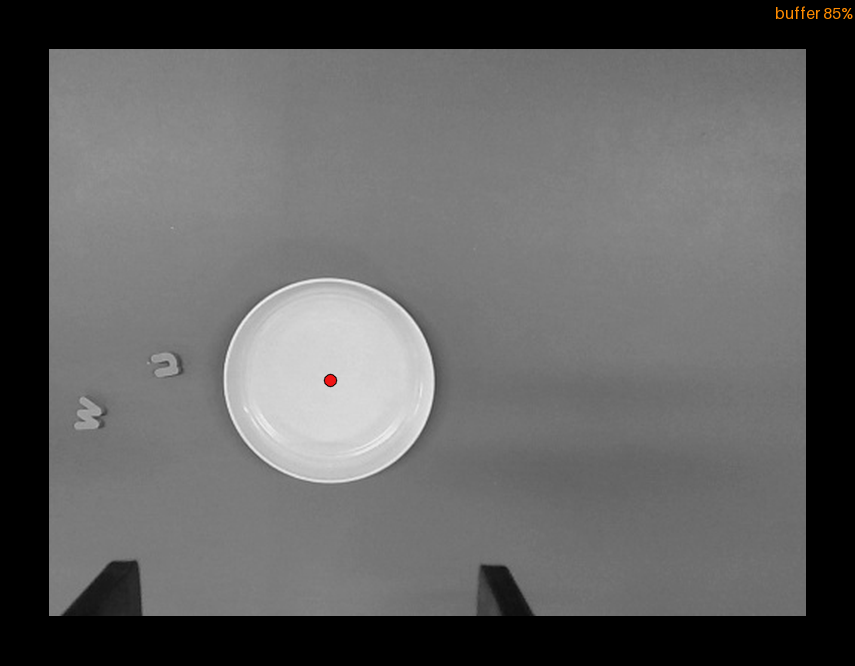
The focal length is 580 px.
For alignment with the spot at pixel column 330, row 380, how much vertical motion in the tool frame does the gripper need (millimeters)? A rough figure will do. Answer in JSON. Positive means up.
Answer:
{"up_mm": 2}
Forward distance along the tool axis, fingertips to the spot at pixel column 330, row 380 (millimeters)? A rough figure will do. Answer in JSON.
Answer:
{"value_mm": 399}
